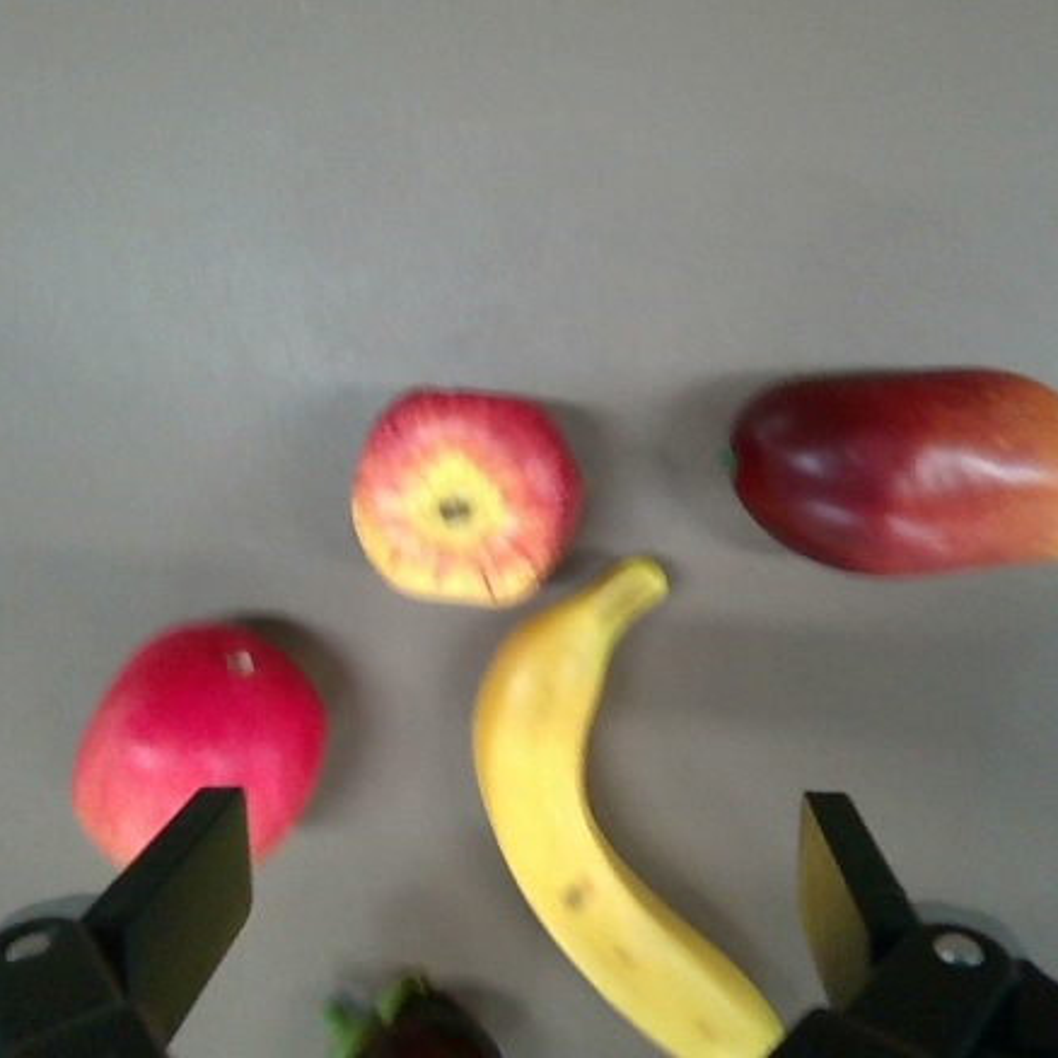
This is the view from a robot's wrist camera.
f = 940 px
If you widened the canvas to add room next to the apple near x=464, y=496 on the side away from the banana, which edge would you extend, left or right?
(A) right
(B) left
B
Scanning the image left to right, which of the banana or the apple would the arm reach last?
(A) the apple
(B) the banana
B
